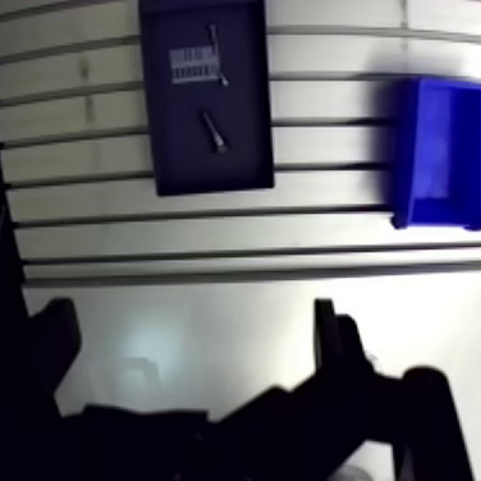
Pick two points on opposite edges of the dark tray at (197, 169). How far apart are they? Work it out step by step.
Real size ≈ 12.6 cm
Edge pixels: (146, 98), (268, 90)
Size in pixels = √((268 − 146)² + (98 − 90)²) = 122 px
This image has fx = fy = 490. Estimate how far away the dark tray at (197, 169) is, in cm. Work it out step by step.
Distance = focal length × real size / size in pixels = 490 × 12.6 / 122 = 50.6 cm
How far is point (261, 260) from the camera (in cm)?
57.5
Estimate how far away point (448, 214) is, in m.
0.532
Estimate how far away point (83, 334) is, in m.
0.587
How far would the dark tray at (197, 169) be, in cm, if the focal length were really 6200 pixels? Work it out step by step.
Distance = focal length × real size / size in pixels = 6200 × 12.6 / 122 = 640.3 cm
